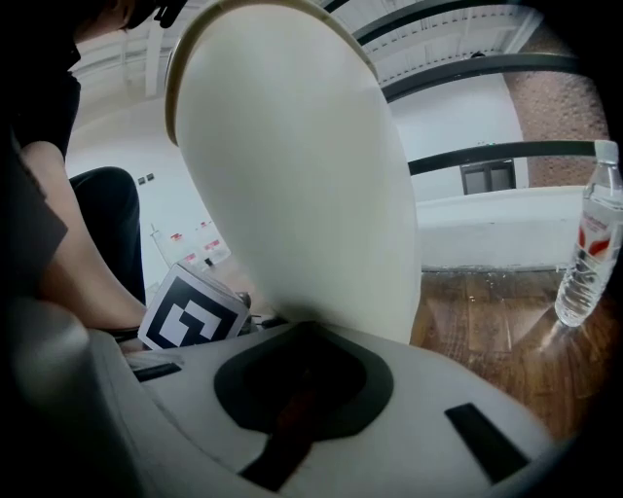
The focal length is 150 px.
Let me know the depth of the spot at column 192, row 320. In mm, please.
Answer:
81 mm
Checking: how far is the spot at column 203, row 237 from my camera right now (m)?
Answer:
1.751 m
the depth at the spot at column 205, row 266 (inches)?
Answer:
69.1 in
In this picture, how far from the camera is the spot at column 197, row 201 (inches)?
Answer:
68.5 in
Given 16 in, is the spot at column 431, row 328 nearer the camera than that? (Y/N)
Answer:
Y
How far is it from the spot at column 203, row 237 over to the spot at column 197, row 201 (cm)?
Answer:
54.0 cm
